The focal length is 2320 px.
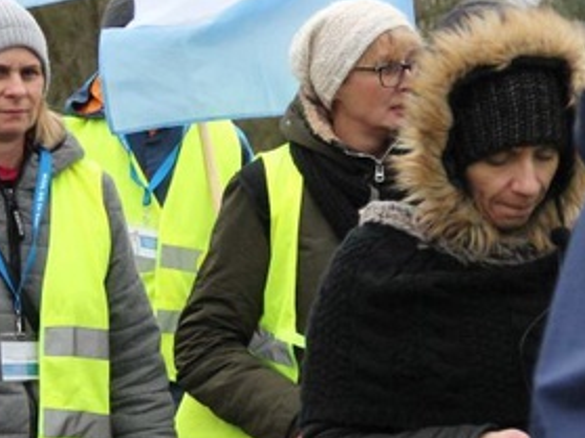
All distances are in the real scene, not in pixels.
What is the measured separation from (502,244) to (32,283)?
1369 mm

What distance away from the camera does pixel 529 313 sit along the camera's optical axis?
4.04 metres

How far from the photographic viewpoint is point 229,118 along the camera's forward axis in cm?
681

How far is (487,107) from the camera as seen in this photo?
4073 millimetres

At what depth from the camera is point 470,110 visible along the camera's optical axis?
4082mm

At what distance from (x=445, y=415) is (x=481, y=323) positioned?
171mm

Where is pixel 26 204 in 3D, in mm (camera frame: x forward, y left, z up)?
(5158, 590, 33)

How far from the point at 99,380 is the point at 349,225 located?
65 cm

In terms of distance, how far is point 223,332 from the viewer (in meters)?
5.21

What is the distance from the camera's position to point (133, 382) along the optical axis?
5.25 m

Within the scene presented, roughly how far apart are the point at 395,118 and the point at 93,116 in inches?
111

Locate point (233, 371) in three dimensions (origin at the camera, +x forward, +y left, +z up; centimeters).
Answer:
(518, 13, -34)

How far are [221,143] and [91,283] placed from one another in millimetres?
2180

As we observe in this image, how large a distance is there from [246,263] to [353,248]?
41.1 inches

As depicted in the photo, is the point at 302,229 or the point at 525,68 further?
the point at 302,229

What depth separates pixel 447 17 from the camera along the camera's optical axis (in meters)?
4.46

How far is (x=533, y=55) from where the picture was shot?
13.4ft

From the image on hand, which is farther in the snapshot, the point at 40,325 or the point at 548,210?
the point at 40,325

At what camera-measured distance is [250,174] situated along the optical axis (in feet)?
17.0

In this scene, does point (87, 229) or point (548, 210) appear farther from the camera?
point (87, 229)

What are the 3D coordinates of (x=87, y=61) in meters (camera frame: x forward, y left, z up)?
(26.17, 2.31, 1.77)
